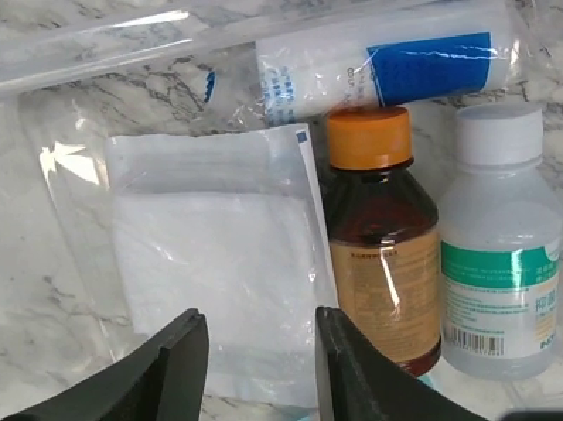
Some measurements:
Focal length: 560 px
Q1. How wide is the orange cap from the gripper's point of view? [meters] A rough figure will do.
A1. 0.02 metres

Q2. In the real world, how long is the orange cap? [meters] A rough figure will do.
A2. 0.03 metres

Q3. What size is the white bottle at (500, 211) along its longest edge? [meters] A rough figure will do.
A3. 0.10 metres

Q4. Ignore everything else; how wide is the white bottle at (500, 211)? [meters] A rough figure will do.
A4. 0.04 metres

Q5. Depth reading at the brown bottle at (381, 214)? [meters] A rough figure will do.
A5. 0.19 metres

